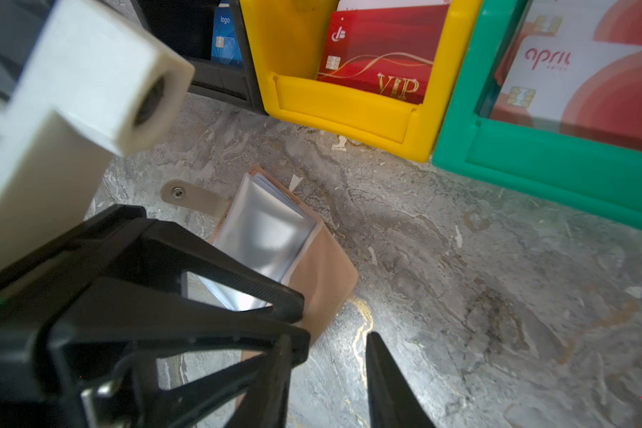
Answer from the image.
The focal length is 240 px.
Input: If we cropped this photo down to only its left half, would the part of the black bin at pixel (x=179, y=21) still be in it?
Output: yes
Input: To move the black bin at pixel (x=179, y=21) to the centre of the picture, should it be slid left or right?
Output: right
